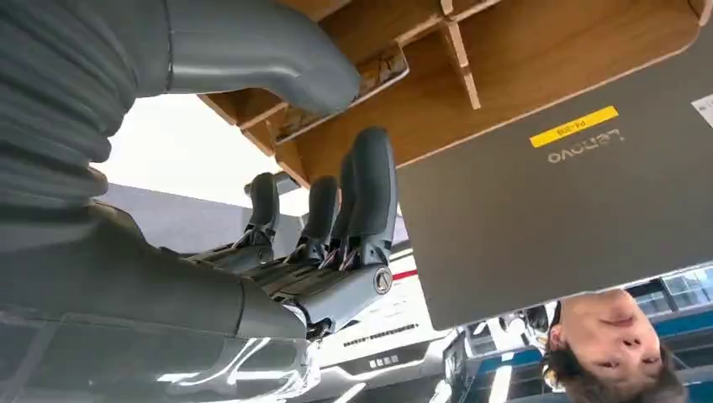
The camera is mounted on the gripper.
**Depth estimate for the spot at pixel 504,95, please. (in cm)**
Estimated at 17.9 cm.

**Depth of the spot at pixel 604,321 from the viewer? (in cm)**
Depth: 58.8 cm.

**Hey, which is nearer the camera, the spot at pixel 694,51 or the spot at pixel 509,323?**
The spot at pixel 694,51 is closest.

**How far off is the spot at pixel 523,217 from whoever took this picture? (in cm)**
Approximately 32.8 cm.

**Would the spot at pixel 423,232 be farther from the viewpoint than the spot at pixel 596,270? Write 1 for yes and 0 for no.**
1

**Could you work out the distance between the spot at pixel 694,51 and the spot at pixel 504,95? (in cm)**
It's about 26.5 cm.

